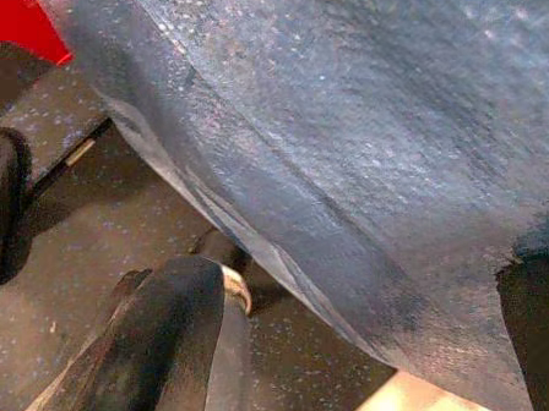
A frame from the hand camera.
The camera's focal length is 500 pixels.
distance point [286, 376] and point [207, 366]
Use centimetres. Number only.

57.3

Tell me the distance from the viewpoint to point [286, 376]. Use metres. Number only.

0.623

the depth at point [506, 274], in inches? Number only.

4.0

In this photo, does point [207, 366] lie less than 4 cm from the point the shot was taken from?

no

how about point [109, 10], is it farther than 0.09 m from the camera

yes

